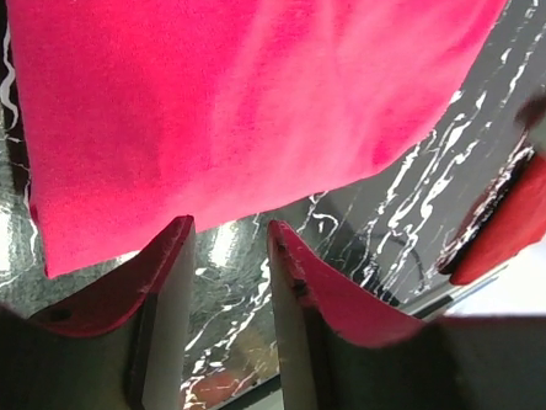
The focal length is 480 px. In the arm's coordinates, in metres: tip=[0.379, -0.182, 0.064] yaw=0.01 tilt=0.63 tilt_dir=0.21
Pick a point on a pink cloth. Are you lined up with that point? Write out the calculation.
Pink cloth: at (241, 37)
Spot straight below the gripper: (179, 170)
Gap right in the image ≈ 0.028 m
Gap up in the image ≈ 0.041 m
Image right, in the arm's axes = (cos(yaw), sin(yaw)) = (cos(0.01), sin(0.01)) = (1.000, 0.010)
Image up, in the arm's axes = (-sin(yaw), cos(yaw)) = (-0.010, 1.000)
Move = gap right × image right + gap up × image up = 0.028 × (1.000, 0.010) + 0.041 × (-0.010, 1.000) = (0.028, 0.041) m
Goal = tip + move = (0.379, -0.182) + (0.028, 0.041) = (0.407, -0.141) m
Length of the move = √(0.028² + 0.041²) = 0.050 m
Lined up (within 0.02 m)? 0.050 ≥ 0.02, so no
